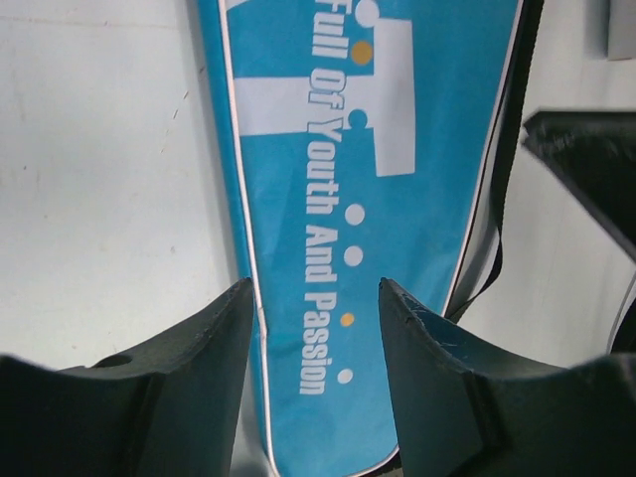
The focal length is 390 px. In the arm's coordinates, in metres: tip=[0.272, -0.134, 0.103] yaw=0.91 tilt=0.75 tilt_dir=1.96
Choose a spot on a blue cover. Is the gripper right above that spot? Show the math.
Blue cover: at (359, 104)
Going straight down, the gripper lands at: (262, 244)
Error right in the picture ≈ 0.057 m
Error up in the picture ≈ 0.073 m
Picture right, in the arm's axes = (cos(yaw), sin(yaw)) = (cos(0.91), sin(0.91)) = (0.614, 0.790)
Picture up, in the arm's axes = (-sin(yaw), cos(yaw)) = (-0.790, 0.614)
Move = error right · picture right + error up · picture up = 0.057 · (0.614, 0.790) + 0.073 · (-0.790, 0.614) = (-0.023, 0.090) m
New position = tip + move = (0.272, -0.134) + (-0.023, 0.090) = (0.249, -0.044) m
Length of the move = √((-0.023)² + 0.090²) = 0.093 m
Lined up (within 0.02 m)? 0.093 ≥ 0.02, so no
